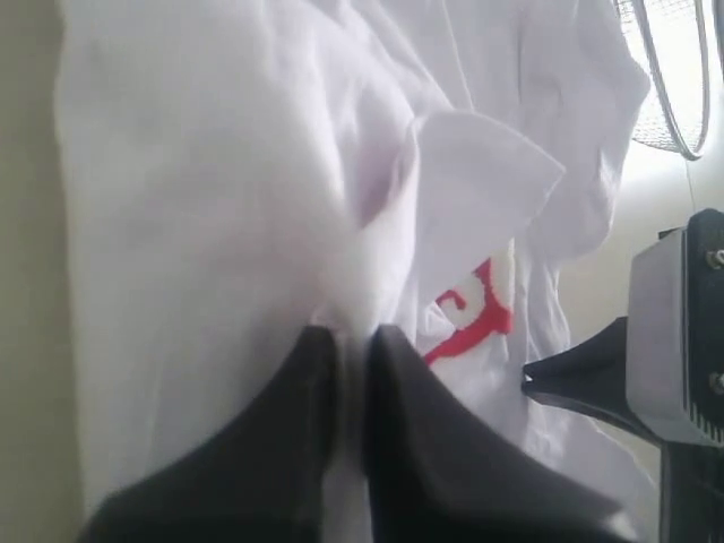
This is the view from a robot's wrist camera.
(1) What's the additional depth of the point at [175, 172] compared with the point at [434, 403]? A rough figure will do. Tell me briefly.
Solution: The gap is 74 mm.
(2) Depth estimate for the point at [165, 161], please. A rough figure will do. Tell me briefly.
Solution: 154 mm or so.
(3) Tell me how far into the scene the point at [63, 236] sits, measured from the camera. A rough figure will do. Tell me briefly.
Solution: It's about 140 mm away.
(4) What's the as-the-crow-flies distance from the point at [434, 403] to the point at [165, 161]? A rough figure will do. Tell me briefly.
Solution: It comes to 108 mm.
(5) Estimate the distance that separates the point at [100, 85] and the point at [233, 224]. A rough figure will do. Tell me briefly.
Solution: I'd say 50 mm.
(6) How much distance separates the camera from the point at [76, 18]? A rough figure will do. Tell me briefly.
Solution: Close to 147 mm.
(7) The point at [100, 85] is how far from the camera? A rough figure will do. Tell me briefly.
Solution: About 148 mm from the camera.
